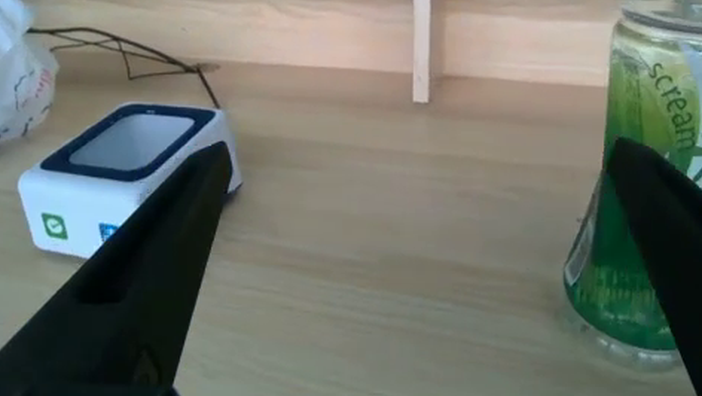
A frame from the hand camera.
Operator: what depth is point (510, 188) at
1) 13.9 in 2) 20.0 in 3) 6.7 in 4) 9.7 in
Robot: 1) 13.9 in
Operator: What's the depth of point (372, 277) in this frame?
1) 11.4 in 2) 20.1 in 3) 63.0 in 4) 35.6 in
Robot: 1) 11.4 in
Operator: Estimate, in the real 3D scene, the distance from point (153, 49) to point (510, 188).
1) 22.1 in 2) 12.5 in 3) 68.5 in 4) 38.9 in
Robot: 1) 22.1 in
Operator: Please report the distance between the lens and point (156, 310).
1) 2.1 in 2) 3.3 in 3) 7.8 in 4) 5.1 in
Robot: 2) 3.3 in
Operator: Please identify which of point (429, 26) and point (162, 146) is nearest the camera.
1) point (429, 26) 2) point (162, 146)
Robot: 2) point (162, 146)
